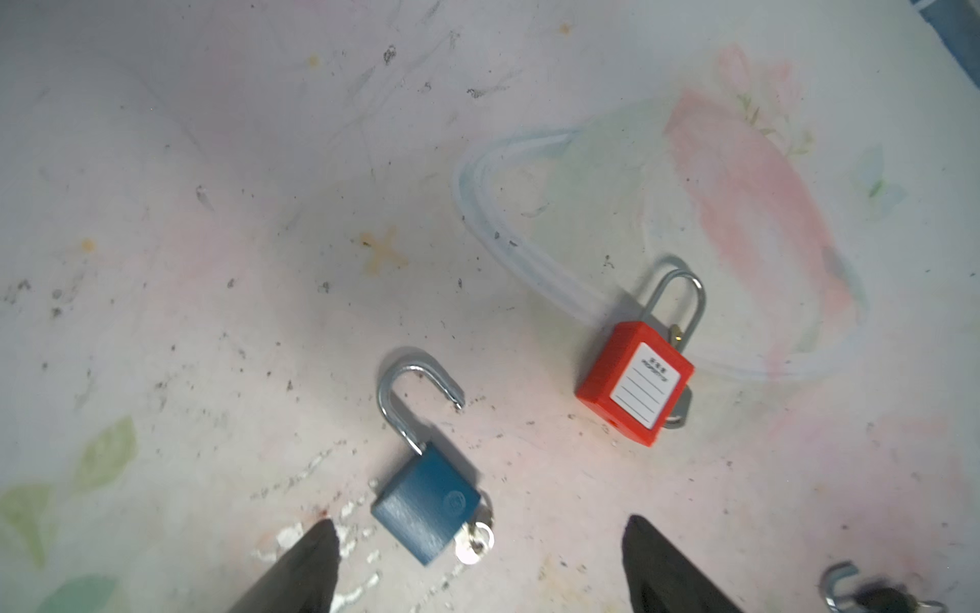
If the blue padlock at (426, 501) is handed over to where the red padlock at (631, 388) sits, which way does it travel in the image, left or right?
Right.
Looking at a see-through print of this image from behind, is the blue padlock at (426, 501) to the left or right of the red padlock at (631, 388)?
Right.
